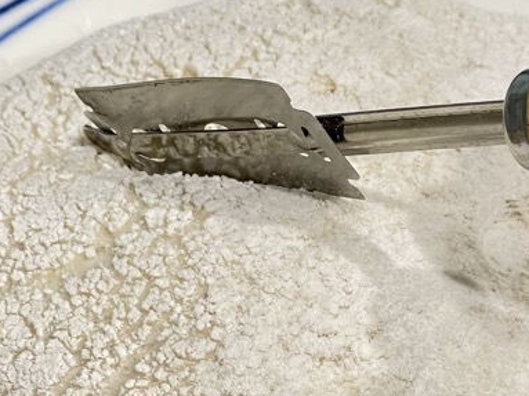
Prompt: Before I go further, how long is the metal ferrule?
Response: approximately 1.4 centimetres

Prompt: Tell me if the lame metal shaft is wider than 1.7 centimetres.
Response: no

Prompt: Which one's longer overall, the metal blade holder near (281,129) or the lame metal shaft?
Response: the metal blade holder

Prompt: What's the z-distance of the metal blade holder near (281,129) from the camera?
Response: approximately 29.5 centimetres

